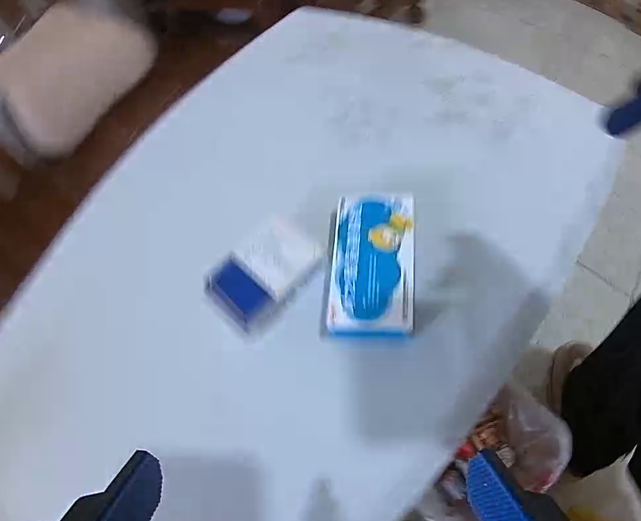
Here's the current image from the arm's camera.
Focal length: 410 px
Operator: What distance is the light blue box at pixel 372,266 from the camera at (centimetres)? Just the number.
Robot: 28.1
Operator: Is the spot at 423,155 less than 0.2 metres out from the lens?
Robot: No
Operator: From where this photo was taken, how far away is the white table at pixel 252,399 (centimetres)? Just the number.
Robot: 27.6
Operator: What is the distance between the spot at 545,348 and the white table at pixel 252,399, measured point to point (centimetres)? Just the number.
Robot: 67.2
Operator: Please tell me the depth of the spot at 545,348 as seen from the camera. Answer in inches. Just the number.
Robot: 28.2
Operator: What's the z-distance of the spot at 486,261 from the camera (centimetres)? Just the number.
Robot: 28.7
